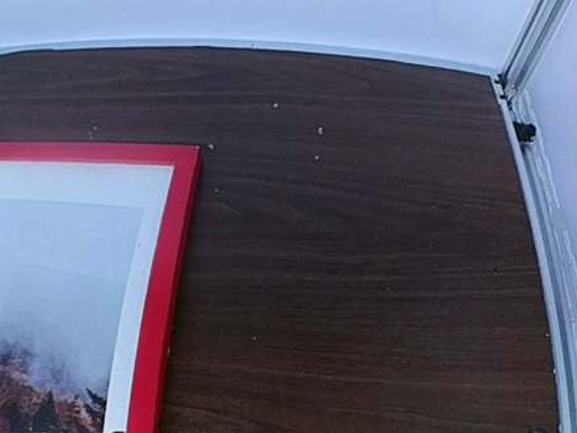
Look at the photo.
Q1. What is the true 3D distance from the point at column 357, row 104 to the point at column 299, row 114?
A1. 66 mm

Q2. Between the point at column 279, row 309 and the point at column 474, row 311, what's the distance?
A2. 168 mm

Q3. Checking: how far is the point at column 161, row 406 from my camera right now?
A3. 307 mm

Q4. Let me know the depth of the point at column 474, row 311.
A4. 356 mm

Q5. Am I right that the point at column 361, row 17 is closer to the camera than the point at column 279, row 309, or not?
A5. no

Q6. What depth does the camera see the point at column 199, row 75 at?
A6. 493 mm

